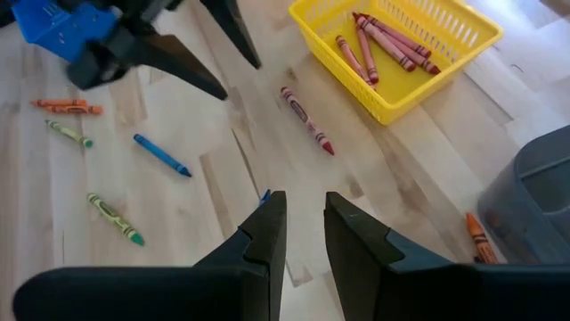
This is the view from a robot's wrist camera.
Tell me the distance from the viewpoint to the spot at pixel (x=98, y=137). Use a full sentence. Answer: The spot at pixel (x=98, y=137) is at a depth of 34.6 centimetres.
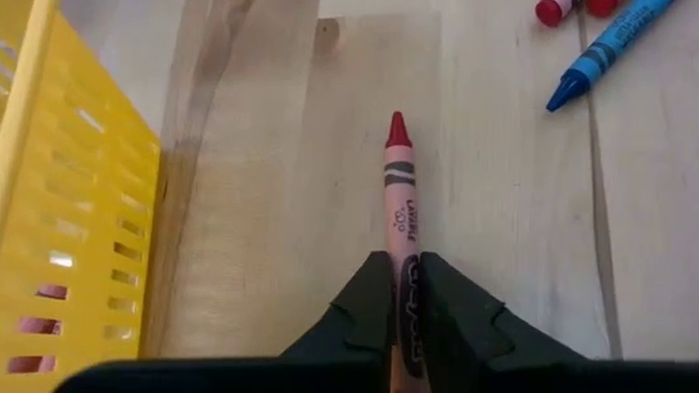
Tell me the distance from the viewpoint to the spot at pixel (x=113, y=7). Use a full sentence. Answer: The spot at pixel (x=113, y=7) is at a depth of 14.9 centimetres.
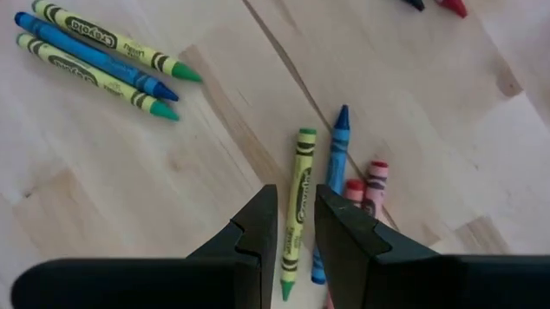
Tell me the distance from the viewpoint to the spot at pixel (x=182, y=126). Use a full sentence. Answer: The spot at pixel (x=182, y=126) is at a depth of 14.9 centimetres.
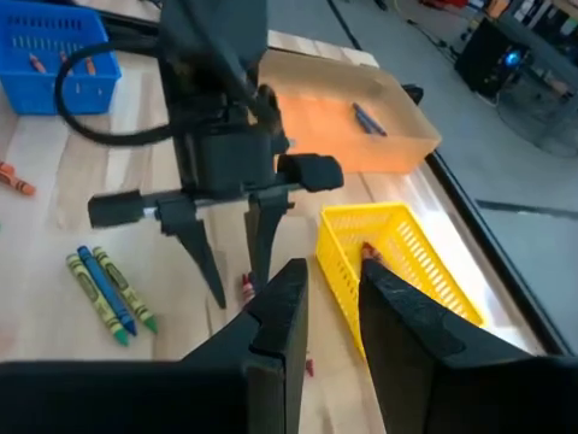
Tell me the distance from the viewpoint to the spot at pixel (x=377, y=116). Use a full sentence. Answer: The spot at pixel (x=377, y=116) is at a depth of 65.1 centimetres.
